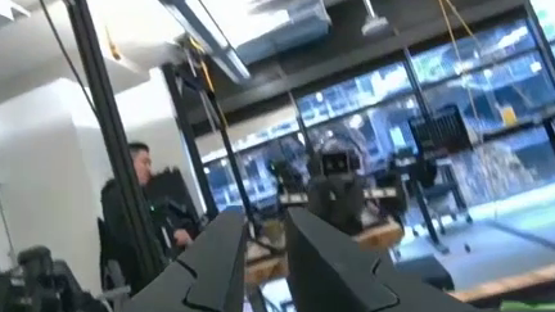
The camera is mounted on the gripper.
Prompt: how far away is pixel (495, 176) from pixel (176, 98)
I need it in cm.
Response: 349.0 centimetres or so.

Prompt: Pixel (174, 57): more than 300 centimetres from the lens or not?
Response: yes

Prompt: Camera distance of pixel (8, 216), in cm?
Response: It's about 433.4 centimetres away.

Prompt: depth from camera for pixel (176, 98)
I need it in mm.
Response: About 4657 millimetres.

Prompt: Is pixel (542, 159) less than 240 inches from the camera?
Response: yes

